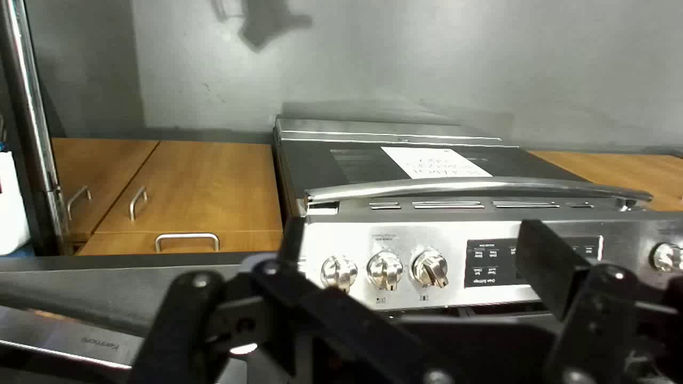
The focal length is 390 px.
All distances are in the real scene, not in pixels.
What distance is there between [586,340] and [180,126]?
140.4 cm

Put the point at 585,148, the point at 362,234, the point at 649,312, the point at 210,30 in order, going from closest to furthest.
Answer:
the point at 649,312 → the point at 362,234 → the point at 210,30 → the point at 585,148

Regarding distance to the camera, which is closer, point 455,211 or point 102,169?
point 455,211

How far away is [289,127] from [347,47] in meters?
0.354

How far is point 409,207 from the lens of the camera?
26.86 inches

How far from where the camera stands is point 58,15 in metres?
1.120

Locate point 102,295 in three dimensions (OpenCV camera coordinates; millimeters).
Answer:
(-351, 151, 574)

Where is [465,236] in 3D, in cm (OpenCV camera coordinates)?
(18.9, 6.7, 59.8)

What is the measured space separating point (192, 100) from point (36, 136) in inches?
31.15

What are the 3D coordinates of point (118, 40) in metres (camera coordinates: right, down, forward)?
(-0.671, -0.459, 1.178)

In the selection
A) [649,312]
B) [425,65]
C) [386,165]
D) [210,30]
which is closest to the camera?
[649,312]

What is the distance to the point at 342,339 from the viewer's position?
8.1cm

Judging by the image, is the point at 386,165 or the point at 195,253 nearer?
the point at 195,253

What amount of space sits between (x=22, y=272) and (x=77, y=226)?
18.3 cm

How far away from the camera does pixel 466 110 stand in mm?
1520

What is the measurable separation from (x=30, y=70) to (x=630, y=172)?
1.671m

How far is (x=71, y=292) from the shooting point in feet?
1.853

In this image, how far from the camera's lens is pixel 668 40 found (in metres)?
1.553

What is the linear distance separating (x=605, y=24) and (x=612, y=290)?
177.3 cm

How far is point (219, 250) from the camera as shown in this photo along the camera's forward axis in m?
0.677

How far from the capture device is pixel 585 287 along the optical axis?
0.107 m

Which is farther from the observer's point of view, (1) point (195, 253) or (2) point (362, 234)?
(1) point (195, 253)

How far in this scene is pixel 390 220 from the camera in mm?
585
